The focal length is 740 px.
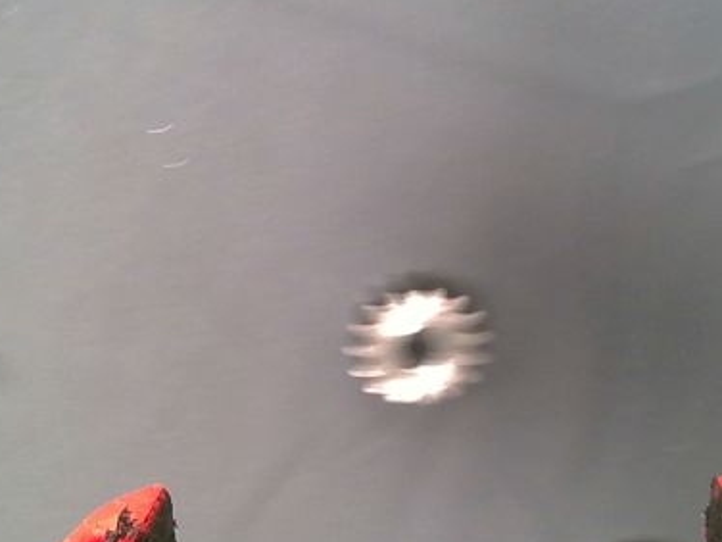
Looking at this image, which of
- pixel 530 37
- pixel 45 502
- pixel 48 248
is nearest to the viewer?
pixel 530 37

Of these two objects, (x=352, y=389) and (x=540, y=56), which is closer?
(x=540, y=56)

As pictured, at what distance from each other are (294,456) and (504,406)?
8.4cm

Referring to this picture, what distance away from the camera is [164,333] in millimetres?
274

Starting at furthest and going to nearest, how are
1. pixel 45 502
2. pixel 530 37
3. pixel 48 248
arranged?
pixel 45 502 > pixel 48 248 > pixel 530 37

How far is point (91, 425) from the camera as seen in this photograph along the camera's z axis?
28.5 centimetres

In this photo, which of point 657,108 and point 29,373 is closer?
point 657,108

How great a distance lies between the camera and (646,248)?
264mm

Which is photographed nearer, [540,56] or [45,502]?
[540,56]

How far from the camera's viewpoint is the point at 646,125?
0.252m

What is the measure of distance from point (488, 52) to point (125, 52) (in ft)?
0.393

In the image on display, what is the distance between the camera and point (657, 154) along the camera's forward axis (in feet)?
0.836

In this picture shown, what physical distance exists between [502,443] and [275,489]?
9.2 centimetres

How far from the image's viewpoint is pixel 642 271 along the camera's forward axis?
266 mm

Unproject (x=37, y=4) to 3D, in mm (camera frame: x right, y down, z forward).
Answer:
(-104, -86, 244)

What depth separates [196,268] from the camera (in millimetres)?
267

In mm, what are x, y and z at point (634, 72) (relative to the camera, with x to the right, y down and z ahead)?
(92, -67, 248)

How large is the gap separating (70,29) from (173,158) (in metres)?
0.052

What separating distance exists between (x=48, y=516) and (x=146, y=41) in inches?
7.48

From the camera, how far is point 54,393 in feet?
0.923

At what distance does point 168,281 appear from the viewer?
0.882ft

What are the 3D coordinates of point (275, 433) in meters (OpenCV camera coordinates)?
(-0.033, 0.063, 0.285)

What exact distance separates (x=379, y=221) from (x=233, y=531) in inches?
5.58
